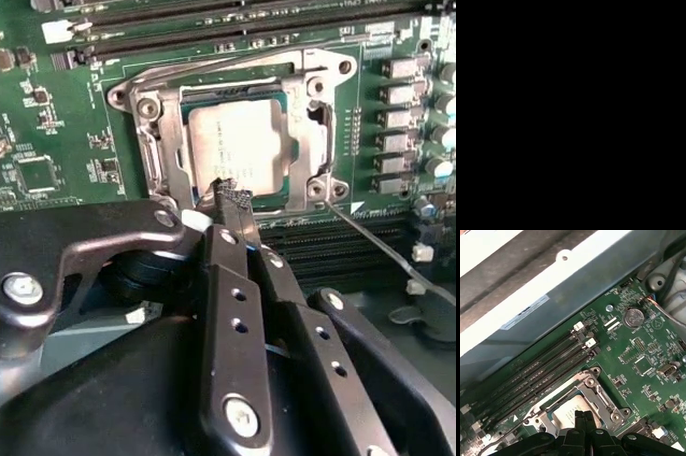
What's the camera depth reading for the cover seen at (306, 153)? In millimetres, please.
180 mm
Is the camera more than 99 mm away from pixel (344, 240)? Answer yes or no.
yes
Camera-to-chip seen at (234, 141) range? In millimetres, please.
182 mm
Say the depth of pixel (346, 360). In millimetres, please.
90 mm
